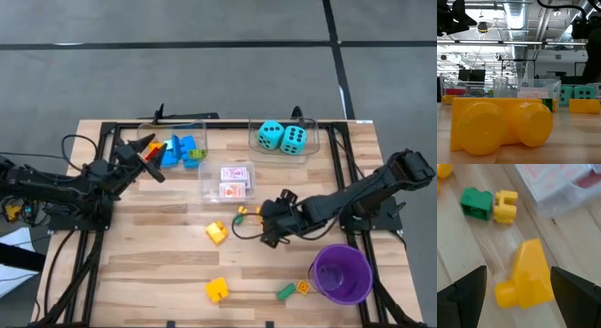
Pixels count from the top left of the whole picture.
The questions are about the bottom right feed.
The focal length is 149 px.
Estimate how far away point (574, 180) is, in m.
0.17
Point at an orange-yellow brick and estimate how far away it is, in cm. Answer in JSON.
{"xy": [528, 277], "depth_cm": 14.6}
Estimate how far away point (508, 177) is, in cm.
20.0
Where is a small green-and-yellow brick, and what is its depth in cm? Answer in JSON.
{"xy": [488, 204], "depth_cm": 15.6}
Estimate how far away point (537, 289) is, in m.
0.14
